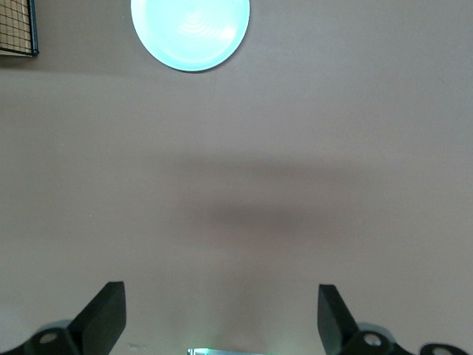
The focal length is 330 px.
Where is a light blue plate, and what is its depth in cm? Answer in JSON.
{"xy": [190, 12], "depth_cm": 52.3}
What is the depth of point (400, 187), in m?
0.58
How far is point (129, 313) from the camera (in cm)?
66.2
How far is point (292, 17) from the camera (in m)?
0.52
